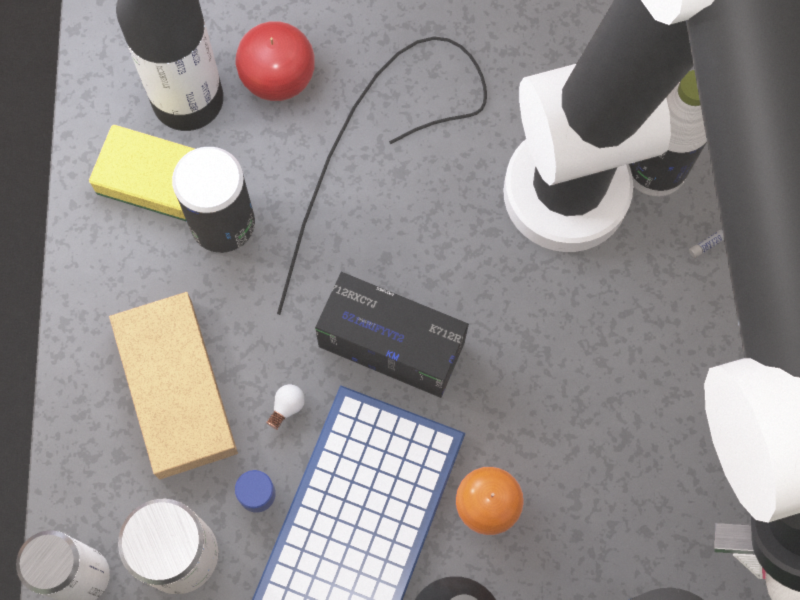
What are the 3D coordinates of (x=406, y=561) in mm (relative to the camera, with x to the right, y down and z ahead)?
(6, 244, 1208)

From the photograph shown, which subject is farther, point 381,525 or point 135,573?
point 381,525

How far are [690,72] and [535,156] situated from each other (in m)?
0.16

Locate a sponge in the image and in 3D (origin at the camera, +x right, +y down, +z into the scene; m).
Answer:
(139, 171), at (-0.261, -0.129, 1.299)

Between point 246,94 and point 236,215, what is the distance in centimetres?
18.8

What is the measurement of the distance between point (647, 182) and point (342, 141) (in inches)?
12.43

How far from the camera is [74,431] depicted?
1.25m

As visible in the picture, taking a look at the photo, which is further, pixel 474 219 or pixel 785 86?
pixel 474 219

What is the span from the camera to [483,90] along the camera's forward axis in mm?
1364

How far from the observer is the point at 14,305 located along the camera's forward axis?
6.350 ft

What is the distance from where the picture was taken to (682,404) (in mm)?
1270

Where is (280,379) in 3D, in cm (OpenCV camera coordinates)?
(-11.7, 7.8, 127.3)

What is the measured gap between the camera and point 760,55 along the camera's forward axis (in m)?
0.73

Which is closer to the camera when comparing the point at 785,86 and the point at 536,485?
the point at 785,86

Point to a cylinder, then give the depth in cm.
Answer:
(255, 491), 120.8 cm

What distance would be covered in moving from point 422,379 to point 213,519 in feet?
0.79

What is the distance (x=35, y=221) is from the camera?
6.480 feet

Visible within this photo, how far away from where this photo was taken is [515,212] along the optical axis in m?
1.29

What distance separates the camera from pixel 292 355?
128.0cm
